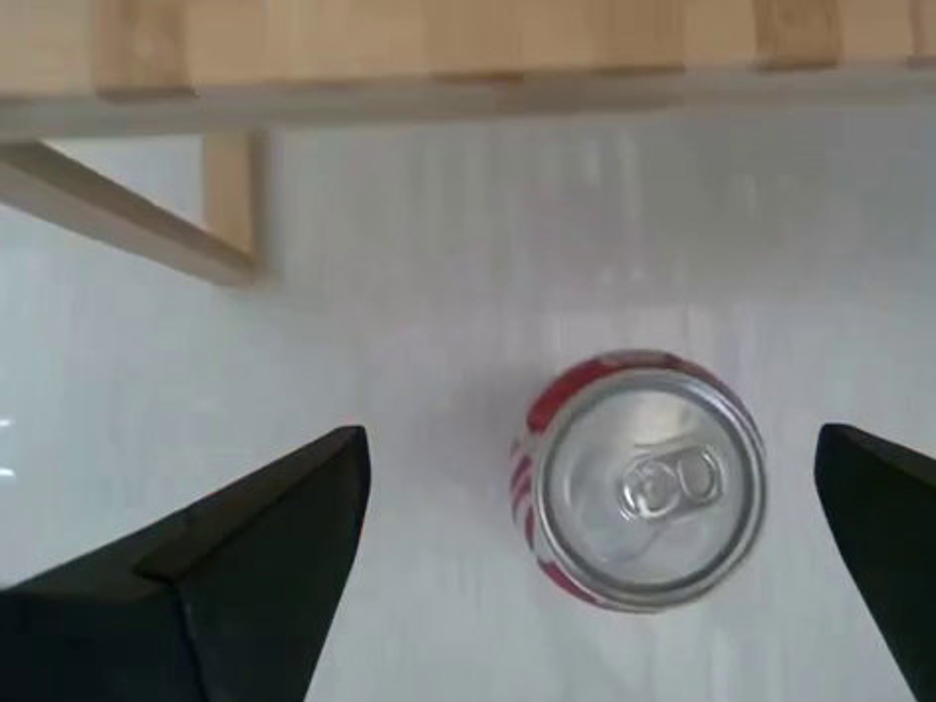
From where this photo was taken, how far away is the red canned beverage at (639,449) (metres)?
The red canned beverage at (639,449) has a depth from the camera of 0.15 m.
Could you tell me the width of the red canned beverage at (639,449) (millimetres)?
The red canned beverage at (639,449) is roughly 59 mm across.
